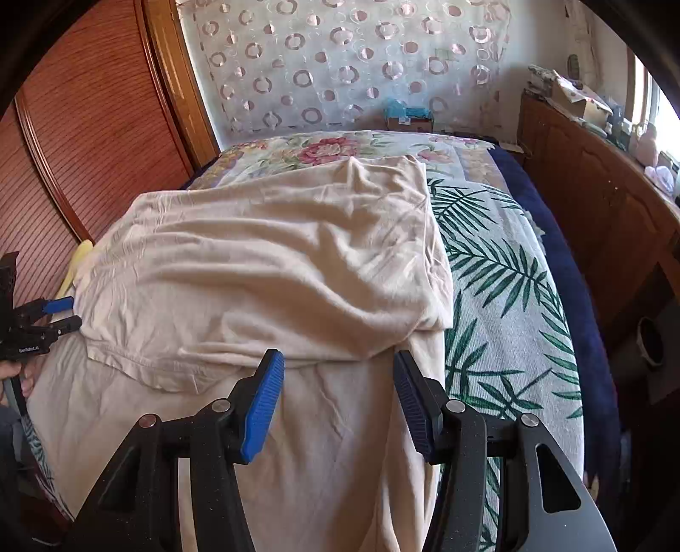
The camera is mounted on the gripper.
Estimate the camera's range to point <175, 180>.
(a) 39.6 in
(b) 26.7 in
(a)

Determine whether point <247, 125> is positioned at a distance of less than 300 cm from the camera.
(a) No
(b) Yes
(b)

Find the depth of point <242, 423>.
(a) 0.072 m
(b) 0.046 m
(a)

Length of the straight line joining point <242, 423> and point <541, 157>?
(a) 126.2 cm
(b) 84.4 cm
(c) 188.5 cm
(c)

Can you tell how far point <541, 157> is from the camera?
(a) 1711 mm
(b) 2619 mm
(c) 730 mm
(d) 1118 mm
(d)

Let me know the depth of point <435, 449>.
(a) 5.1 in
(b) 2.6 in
(b)

